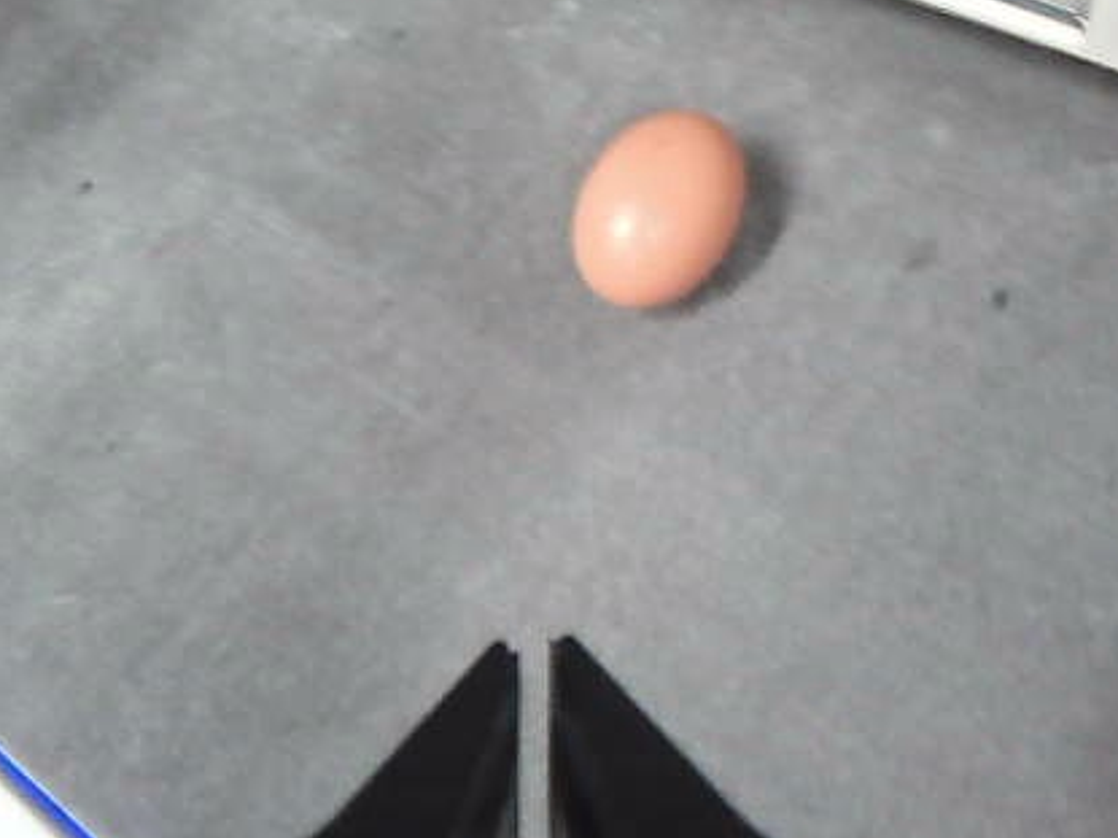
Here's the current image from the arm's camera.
What gripper opening do I need for the egg at column 661, row 208?
[1] 16 mm
[2] 46 mm
[3] 28 mm
[2]
Give the depth of the egg at column 661, row 208 relative to the camera.
[1] 152 mm
[2] 322 mm
[3] 72 mm
[2]
